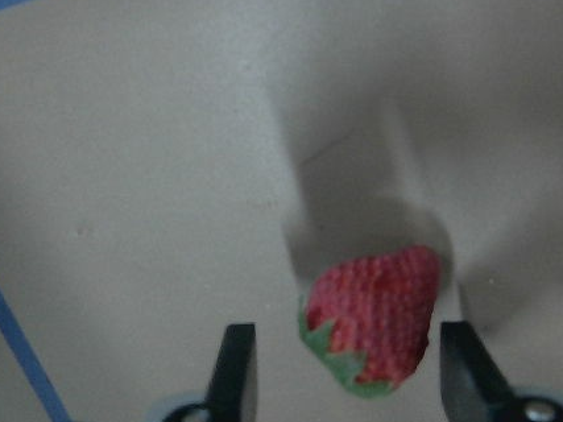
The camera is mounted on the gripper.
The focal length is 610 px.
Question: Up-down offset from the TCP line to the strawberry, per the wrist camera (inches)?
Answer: up 0.7 inches

